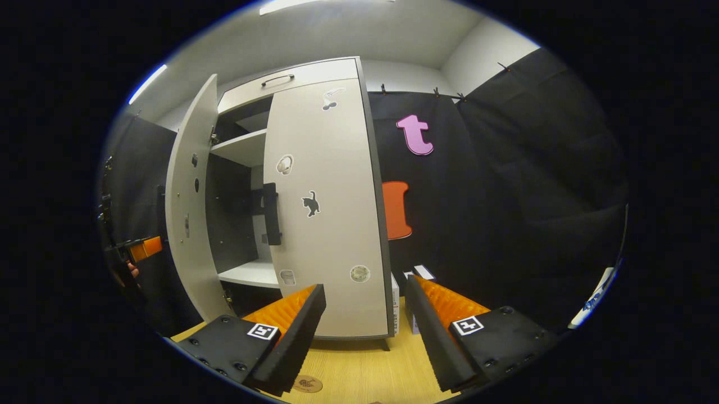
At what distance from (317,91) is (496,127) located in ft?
2.867

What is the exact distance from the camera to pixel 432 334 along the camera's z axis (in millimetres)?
66

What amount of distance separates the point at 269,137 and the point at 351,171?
0.226 m

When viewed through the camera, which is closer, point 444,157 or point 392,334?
point 392,334

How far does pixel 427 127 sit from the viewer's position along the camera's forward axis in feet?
2.808

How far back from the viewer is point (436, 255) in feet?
2.815

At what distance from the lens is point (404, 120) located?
858 millimetres

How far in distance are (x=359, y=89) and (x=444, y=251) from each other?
90.0 cm

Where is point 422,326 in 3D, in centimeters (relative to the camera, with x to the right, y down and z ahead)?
(3.9, 8.5, 8.4)

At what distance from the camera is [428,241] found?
2.806 feet

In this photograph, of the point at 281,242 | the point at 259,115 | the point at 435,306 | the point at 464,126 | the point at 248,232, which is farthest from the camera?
the point at 464,126

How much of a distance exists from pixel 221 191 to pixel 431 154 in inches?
37.65

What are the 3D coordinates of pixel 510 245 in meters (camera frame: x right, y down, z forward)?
(0.765, 0.226, 0.660)

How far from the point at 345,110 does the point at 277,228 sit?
0.330m

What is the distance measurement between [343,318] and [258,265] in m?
0.381

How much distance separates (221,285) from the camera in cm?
39.8

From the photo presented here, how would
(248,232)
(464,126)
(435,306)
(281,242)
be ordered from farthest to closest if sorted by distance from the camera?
(464,126)
(248,232)
(281,242)
(435,306)

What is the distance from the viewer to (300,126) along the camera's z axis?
363 mm

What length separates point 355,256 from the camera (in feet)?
1.166

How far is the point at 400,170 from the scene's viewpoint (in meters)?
0.851

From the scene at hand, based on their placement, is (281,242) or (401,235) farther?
(401,235)

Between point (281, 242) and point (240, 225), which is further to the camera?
point (240, 225)

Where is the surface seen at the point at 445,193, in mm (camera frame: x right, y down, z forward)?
(436, -73, 849)
